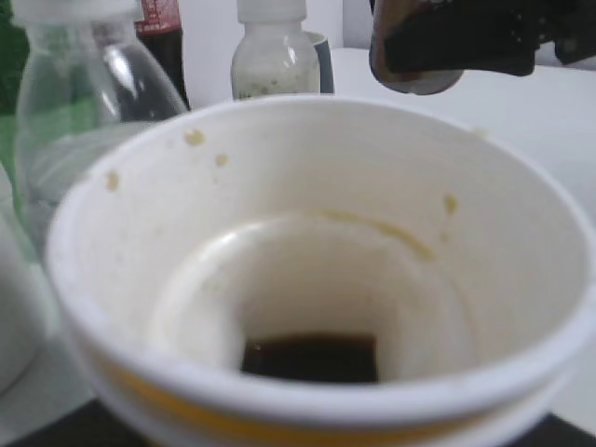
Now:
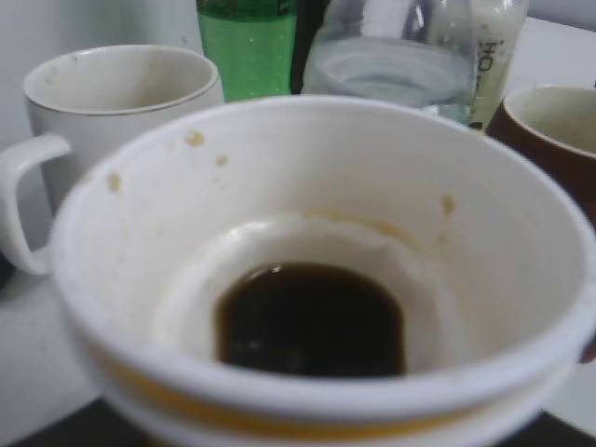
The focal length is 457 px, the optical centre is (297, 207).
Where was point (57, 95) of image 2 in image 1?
out of view
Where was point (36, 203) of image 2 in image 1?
out of view
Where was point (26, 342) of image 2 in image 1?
out of view
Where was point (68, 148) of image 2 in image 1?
out of view
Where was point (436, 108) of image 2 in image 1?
hidden
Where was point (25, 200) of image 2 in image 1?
out of view
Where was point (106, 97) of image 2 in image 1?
out of view
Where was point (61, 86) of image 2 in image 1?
out of view
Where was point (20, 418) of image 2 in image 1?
out of view
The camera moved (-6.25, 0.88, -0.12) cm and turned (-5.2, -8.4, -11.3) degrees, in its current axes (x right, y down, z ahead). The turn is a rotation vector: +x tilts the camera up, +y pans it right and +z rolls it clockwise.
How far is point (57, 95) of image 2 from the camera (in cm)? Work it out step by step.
In image 1: out of view, so can't triangulate
Estimated depth: about 20.9 cm
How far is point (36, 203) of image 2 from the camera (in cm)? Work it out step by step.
In image 1: out of view, so can't triangulate
Estimated depth: about 26.1 cm
